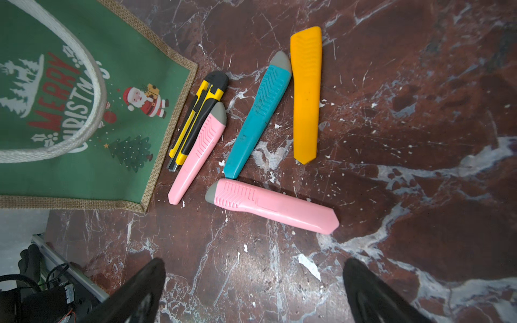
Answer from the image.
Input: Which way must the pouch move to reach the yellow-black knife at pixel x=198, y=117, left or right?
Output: right
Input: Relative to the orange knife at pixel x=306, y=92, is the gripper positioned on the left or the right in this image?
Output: left
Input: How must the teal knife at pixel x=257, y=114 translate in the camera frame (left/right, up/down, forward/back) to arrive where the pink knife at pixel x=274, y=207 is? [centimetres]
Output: 1.7 centimetres right; 9.9 centimetres down; 2.4 centimetres back
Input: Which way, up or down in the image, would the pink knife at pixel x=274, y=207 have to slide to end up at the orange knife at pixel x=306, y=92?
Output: up
